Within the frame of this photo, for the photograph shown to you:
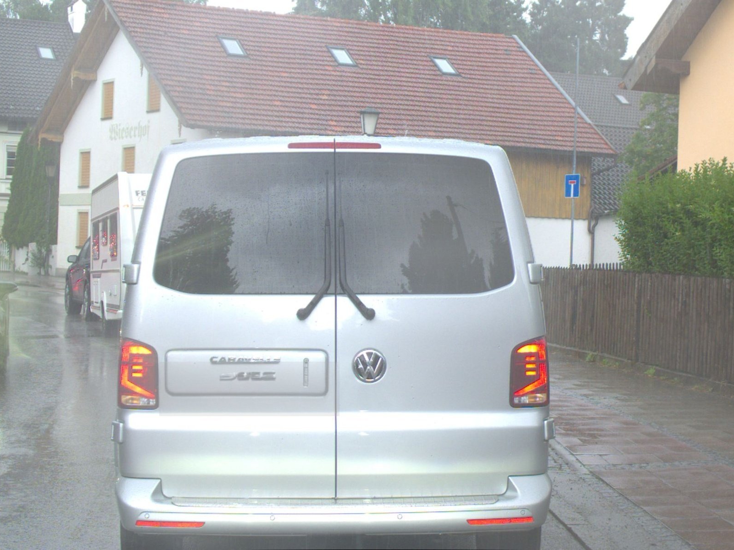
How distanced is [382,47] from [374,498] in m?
48.1

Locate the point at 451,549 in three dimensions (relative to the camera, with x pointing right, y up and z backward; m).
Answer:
(0.33, -1.08, -6.20)

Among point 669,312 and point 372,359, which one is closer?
point 372,359

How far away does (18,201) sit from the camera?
231 feet

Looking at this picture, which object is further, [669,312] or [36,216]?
[36,216]

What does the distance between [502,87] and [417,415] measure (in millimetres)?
47751

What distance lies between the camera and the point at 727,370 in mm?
15202

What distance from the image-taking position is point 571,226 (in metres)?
51.6

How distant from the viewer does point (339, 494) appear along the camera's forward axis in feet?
20.4

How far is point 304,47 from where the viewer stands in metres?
51.6

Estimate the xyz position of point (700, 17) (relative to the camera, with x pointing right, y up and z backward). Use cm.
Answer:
(474, 363, -2227)

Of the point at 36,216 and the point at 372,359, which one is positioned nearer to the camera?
the point at 372,359

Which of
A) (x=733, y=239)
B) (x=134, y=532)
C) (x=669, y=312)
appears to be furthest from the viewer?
(x=669, y=312)

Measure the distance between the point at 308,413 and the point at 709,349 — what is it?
10083 millimetres

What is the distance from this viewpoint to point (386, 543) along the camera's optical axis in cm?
622

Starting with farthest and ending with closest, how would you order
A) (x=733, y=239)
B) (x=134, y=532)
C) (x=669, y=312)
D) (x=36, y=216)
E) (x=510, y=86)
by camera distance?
(x=36, y=216), (x=510, y=86), (x=669, y=312), (x=733, y=239), (x=134, y=532)

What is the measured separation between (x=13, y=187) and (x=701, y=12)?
5260cm

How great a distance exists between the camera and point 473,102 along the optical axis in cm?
5175

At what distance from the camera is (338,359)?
627cm

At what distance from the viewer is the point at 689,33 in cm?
2246

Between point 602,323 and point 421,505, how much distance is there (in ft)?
43.3

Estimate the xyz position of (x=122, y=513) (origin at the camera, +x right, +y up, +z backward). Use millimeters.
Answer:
(-951, -920, -6117)

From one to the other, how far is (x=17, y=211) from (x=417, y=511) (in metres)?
66.4
